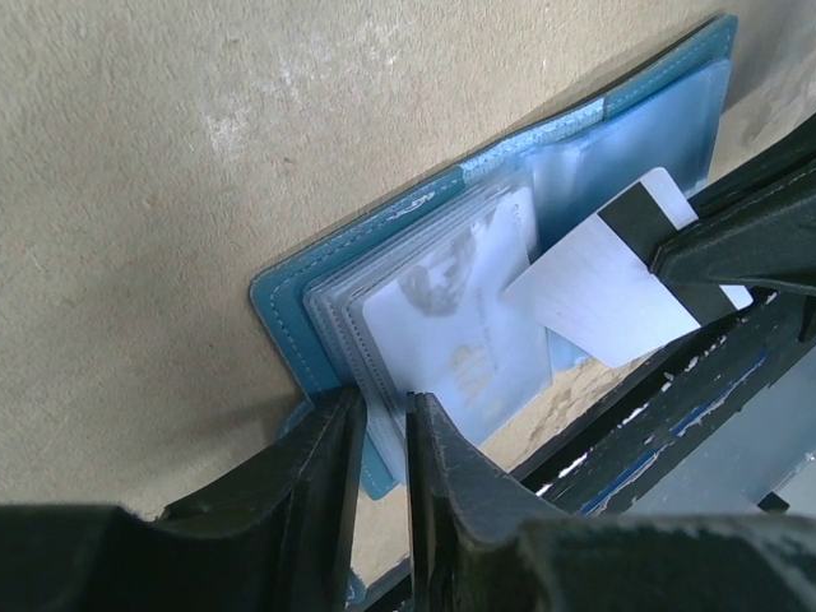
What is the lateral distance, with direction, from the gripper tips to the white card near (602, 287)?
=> 6.5 centimetres right
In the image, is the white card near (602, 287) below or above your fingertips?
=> above
